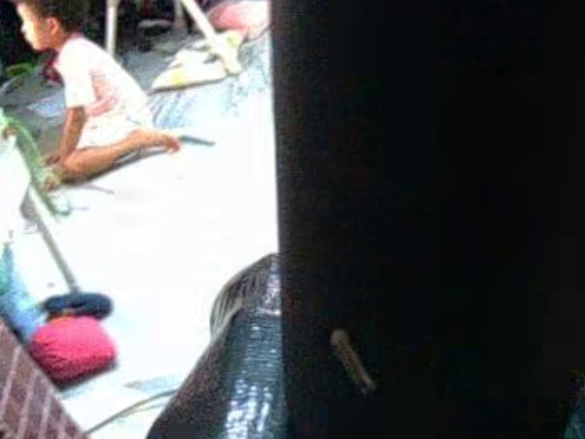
the point at (275, 381) camera distance: 6.4 centimetres
the point at (376, 19) depth estimate: 5.3 centimetres
spatial distance the point at (218, 431) to the point at (376, 19): 3.7 centimetres
camera-to-point at (252, 334) distance: 6.9 centimetres
depth to the point at (505, 44): 5.1 centimetres
the point at (218, 431) depth (from camera): 5.9 centimetres
the point at (505, 44) ↔ the point at (277, 391) distance: 3.6 centimetres
the point at (277, 391) distance from lens: 6.3 centimetres
